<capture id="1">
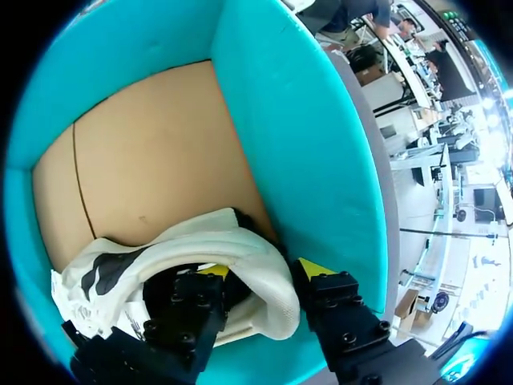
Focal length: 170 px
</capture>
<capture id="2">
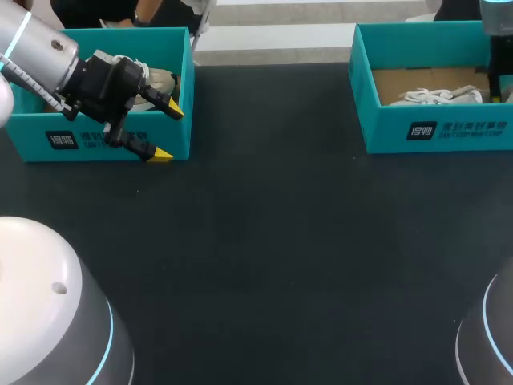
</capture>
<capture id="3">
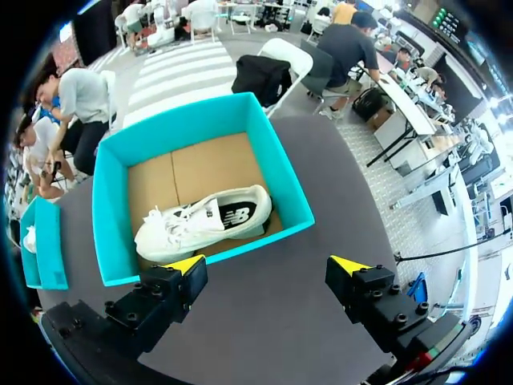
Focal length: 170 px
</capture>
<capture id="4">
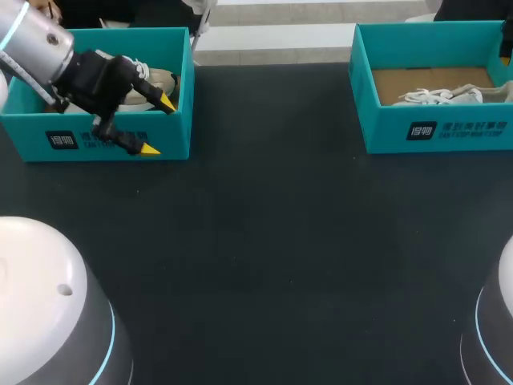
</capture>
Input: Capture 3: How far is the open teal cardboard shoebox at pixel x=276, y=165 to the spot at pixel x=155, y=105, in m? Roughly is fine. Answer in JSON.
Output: {"estimate_m": 1.88}
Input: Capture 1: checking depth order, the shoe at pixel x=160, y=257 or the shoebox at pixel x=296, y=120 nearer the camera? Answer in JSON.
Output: {"estimate": "shoe"}
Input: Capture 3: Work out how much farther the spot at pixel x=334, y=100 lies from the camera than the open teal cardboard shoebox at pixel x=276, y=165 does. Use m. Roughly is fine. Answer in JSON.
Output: {"estimate_m": 1.12}
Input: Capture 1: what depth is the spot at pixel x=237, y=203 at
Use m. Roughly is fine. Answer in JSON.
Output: {"estimate_m": 0.18}
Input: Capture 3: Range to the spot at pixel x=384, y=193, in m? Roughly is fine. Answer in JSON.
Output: {"estimate_m": 1.47}
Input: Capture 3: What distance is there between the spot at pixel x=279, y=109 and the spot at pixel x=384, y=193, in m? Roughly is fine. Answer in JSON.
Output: {"estimate_m": 1.40}
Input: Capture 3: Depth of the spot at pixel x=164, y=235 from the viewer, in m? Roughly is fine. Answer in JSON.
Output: {"estimate_m": 0.25}
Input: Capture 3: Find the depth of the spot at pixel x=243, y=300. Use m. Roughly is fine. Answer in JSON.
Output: {"estimate_m": 0.31}
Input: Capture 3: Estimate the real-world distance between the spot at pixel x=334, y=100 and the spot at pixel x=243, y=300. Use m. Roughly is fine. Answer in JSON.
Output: {"estimate_m": 1.81}
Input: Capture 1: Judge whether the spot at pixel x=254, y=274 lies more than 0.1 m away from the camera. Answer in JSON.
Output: {"estimate": false}
